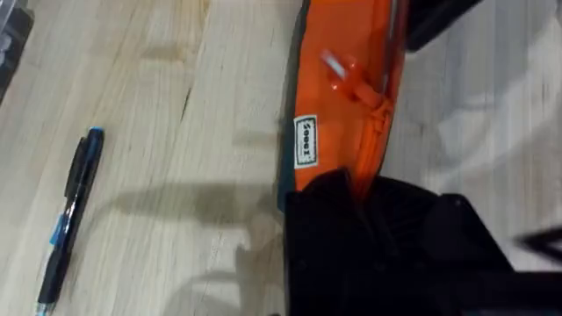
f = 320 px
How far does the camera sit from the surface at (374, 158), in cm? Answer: approximately 17.8 cm
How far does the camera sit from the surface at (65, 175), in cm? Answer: approximately 24.5 cm
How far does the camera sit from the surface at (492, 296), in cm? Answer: approximately 10.2 cm
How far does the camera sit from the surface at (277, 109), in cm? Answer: approximately 27.8 cm
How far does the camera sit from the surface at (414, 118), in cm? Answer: approximately 29.4 cm
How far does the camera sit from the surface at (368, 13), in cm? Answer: approximately 19.3 cm
